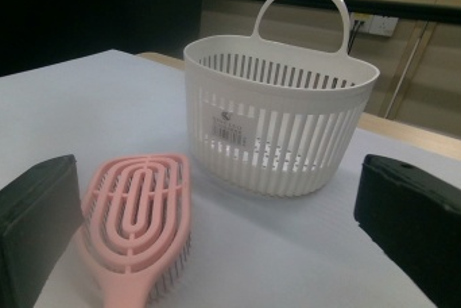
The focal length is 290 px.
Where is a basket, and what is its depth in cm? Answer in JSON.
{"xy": [275, 119], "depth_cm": 20.4}
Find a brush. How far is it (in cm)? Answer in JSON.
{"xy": [138, 214], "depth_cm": 18.8}
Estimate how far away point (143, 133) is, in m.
0.33
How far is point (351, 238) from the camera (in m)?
0.21
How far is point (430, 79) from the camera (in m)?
1.17
